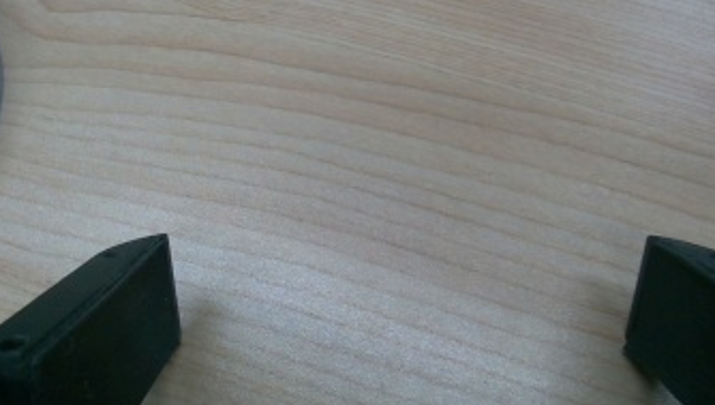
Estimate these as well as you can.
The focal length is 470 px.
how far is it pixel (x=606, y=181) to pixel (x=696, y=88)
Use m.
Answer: Roughly 0.043 metres.
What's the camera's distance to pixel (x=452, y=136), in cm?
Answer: Roughly 12.0 centimetres.
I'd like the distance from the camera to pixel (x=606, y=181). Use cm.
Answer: Roughly 11.3 centimetres.
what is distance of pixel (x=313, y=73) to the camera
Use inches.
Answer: Roughly 5.1 inches.
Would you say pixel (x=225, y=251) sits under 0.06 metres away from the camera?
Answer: Nope.
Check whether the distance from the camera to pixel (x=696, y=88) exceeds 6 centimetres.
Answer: Yep.
